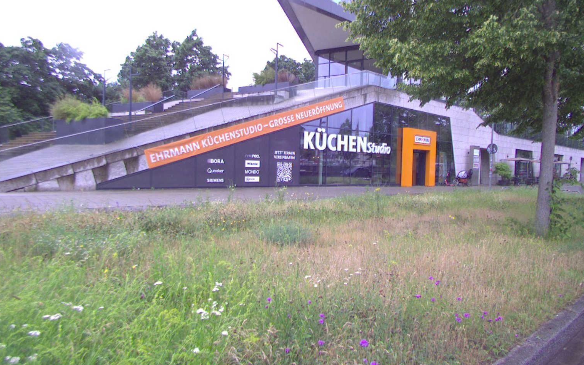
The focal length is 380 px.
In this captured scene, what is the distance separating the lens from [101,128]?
1555 centimetres

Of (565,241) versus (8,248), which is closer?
(8,248)

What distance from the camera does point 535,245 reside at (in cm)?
627

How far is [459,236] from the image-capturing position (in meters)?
6.77

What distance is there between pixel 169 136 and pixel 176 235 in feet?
38.3

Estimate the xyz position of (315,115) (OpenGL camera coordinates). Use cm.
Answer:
(131, 366, -2156)

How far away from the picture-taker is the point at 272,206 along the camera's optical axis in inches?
396

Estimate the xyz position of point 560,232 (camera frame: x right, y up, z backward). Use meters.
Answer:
(5.15, -0.92, -7.26)

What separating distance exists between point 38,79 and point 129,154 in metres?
27.6

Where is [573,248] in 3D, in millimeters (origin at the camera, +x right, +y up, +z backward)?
(4656, -1052, -6259)

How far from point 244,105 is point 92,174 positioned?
35.0 feet

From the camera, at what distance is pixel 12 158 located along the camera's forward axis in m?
13.9

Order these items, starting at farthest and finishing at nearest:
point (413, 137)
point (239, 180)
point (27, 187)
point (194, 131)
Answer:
point (413, 137)
point (239, 180)
point (194, 131)
point (27, 187)

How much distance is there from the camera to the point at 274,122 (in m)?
20.0

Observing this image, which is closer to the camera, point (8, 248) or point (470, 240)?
point (8, 248)

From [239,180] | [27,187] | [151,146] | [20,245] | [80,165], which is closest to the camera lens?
[20,245]

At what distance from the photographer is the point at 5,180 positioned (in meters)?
13.5

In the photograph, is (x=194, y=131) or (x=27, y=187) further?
(x=194, y=131)

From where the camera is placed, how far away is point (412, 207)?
10.9 meters

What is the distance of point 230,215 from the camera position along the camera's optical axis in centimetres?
770

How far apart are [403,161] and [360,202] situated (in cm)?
1669

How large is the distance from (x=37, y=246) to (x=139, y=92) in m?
22.1

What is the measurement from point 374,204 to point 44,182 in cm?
1186
